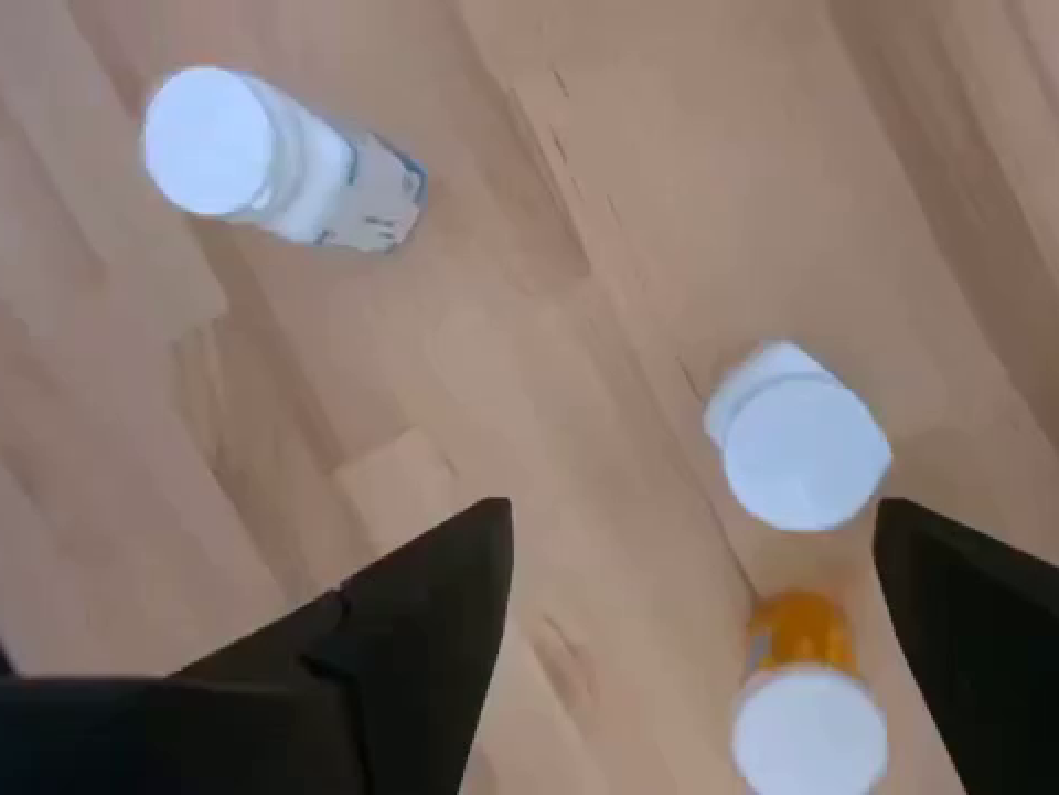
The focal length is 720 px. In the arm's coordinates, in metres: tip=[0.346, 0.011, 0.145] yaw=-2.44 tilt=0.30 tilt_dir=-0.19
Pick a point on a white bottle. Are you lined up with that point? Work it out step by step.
White bottle: pixel (254, 164)
Where the gripper would land: (732, 437)
Gap right in the image ~ -0.128 m
Gap up in the image ~ 0.070 m
Image right, in the arm's axes = (cos(yaw), sin(yaw)) = (cos(-2.44), sin(-2.44)) = (-0.764, -0.645)
Image up, in the arm's axes = (-sin(yaw), cos(yaw)) = (0.645, -0.764)
Move = gap right * image right + gap up * image up = -0.128 * (-0.764, -0.645) + 0.070 * (0.645, -0.764) = (0.143, 0.029) m
Target = tip + move = (0.346, 0.011) + (0.143, 0.029) = (0.489, 0.040) m
Length of the move = sqrt(0.143**2 + 0.029**2) = 0.146 m
Lined up (within 0.02 m)? 0.146 >= 0.02, so no
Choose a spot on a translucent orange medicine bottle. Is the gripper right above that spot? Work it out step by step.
Translucent orange medicine bottle: pixel (808, 721)
Where the gripper would land: (732, 437)
Gap right in the image ~ 0.022 m
Gap up in the image ~ -0.087 m
Image right, in the arm's axes = (cos(yaw), sin(yaw)) = (cos(-2.44), sin(-2.44)) = (-0.764, -0.645)
Image up, in the arm's axes = (-sin(yaw), cos(yaw)) = (0.645, -0.764)
Move = gap right * image right + gap up * image up = 0.022 * (-0.764, -0.645) + (-0.087) * (0.645, -0.764) = (-0.073, 0.052) m
Target = tip + move = (0.346, 0.011) + (-0.073, 0.052) = (0.273, 0.063) m
Length of the move = sqrt((-0.073)**2 + 0.052**2) = 0.090 m
Lined up (within 0.02 m)? 0.090 >= 0.02, so no
